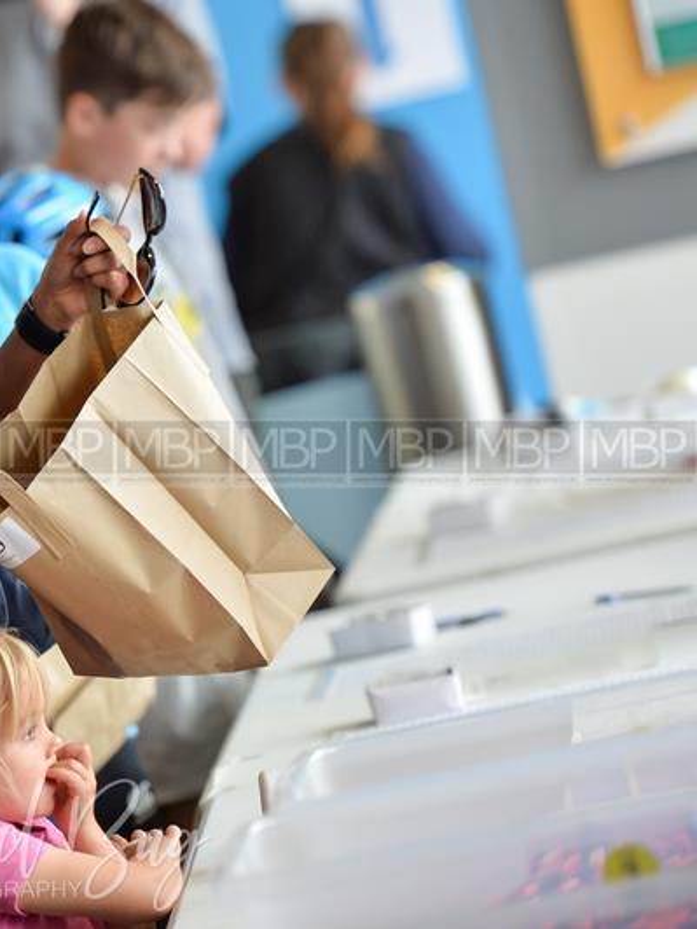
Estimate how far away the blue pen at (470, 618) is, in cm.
880.2
